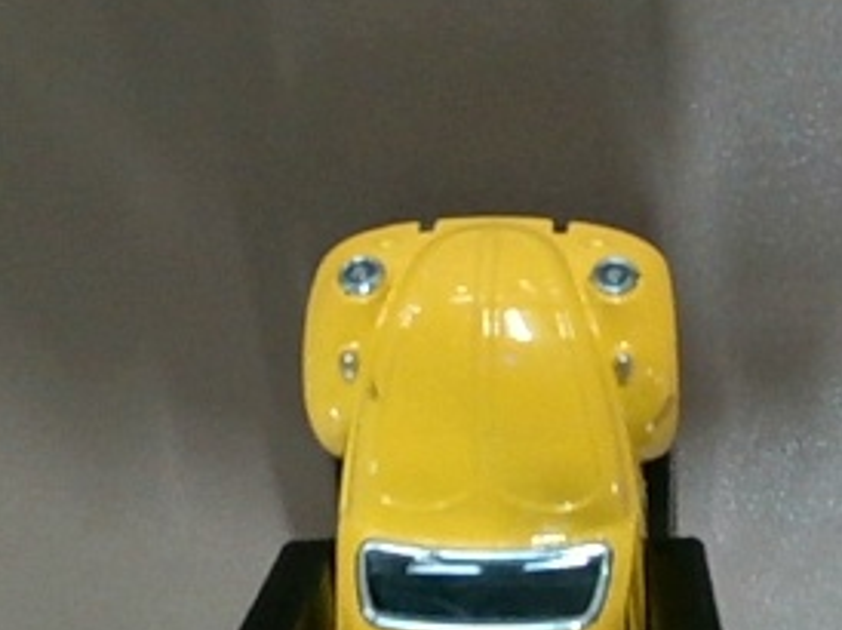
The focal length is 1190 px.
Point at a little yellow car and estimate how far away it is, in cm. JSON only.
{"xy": [480, 573], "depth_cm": 13.1}
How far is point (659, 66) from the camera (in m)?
0.15
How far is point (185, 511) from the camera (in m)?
0.17
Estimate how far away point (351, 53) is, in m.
0.15
